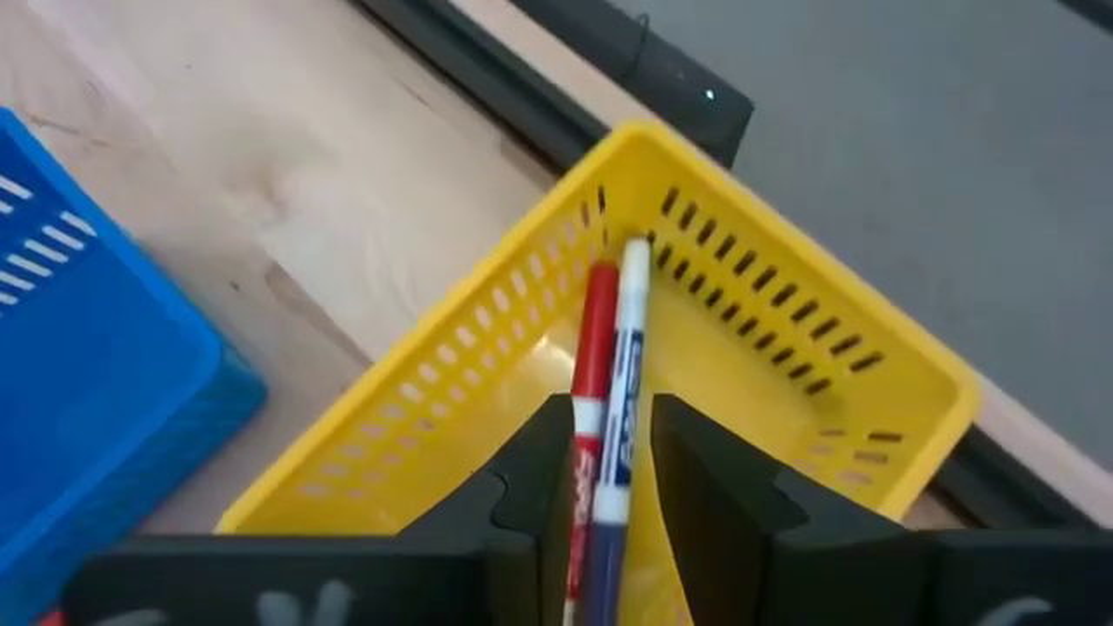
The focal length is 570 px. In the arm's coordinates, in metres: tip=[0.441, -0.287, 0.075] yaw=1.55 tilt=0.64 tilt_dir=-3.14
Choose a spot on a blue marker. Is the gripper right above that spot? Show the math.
Blue marker: at (616, 470)
Where the gripper would land: (597, 436)
Gap right in the image ≈ 0.005 m
Gap up in the image ≈ -0.011 m
Image right, in the arm's axes = (cos(yaw), sin(yaw)) = (cos(1.55), sin(1.55)) = (0.021, 1.000)
Image up, in the arm's axes = (-sin(yaw), cos(yaw)) = (-1.000, 0.021)
Move = gap right · image right + gap up · image up = 0.005 · (0.021, 1.000) + (-0.011) · (-1.000, 0.021) = (0.011, 0.005) m
New position = tip + move = (0.441, -0.287) + (0.011, 0.005) = (0.452, -0.282) m
Length of the move = √(0.011² + 0.005²) = 0.012 m
Lined up (within 0.02 m)? 0.012 < 0.02, so yes
